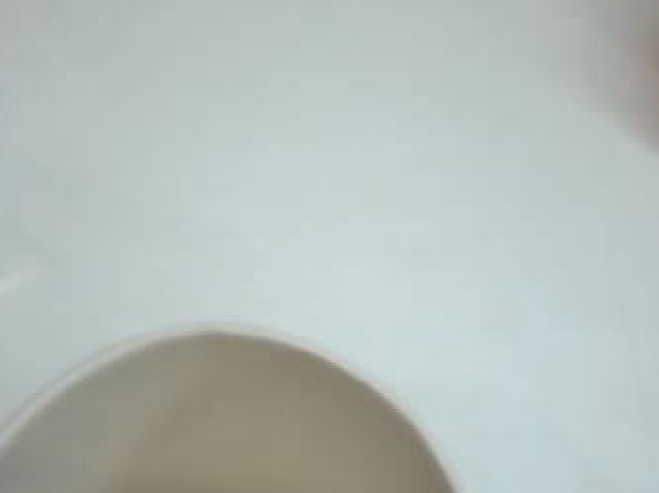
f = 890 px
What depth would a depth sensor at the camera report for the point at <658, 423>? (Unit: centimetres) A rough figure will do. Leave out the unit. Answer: 24
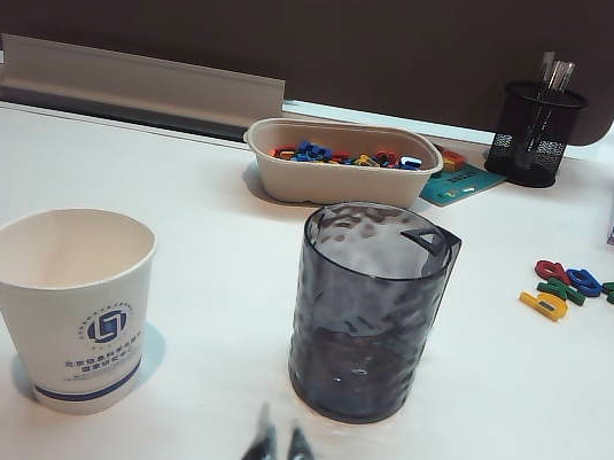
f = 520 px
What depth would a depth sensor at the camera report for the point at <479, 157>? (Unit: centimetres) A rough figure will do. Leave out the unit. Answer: 65
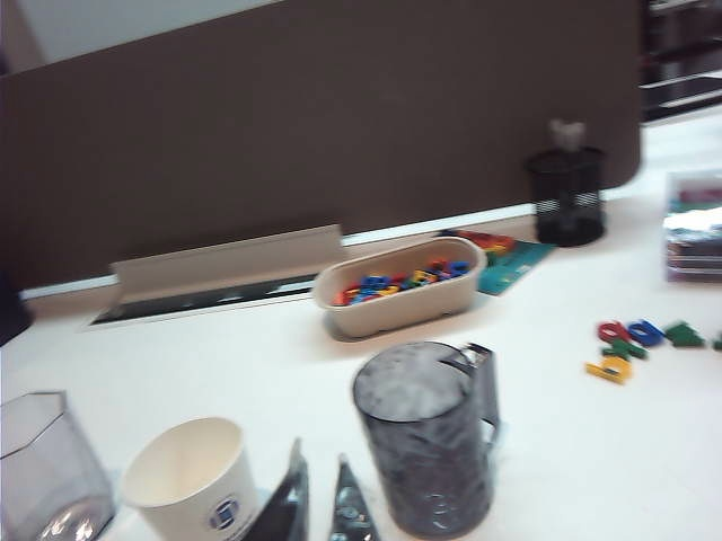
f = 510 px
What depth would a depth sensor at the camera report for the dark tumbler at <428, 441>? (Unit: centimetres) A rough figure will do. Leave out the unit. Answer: 28
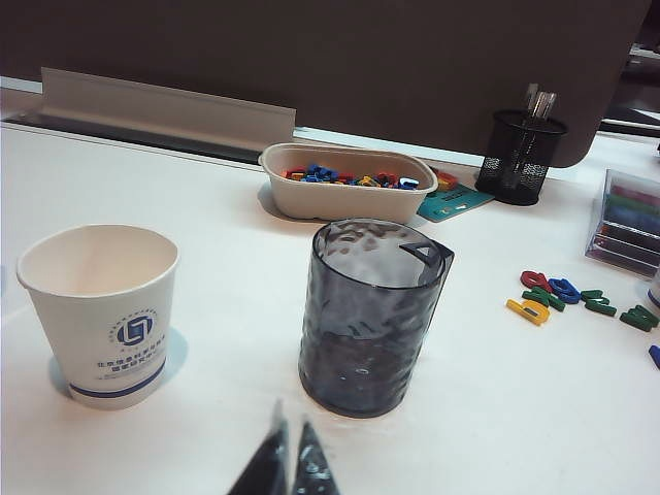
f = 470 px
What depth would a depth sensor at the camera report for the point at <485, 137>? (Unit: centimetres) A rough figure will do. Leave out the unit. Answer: 67
